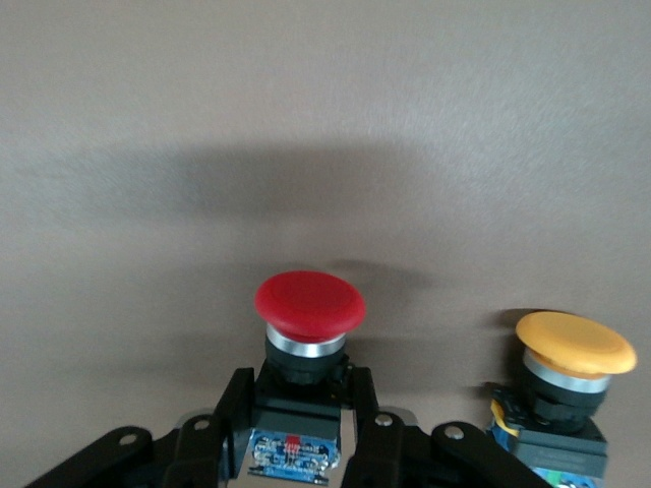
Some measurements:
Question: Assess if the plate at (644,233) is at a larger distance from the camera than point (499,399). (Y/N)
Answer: Not visible.

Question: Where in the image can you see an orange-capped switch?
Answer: (572,351)

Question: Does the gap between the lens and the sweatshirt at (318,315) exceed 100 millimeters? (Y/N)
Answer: Not in frame.

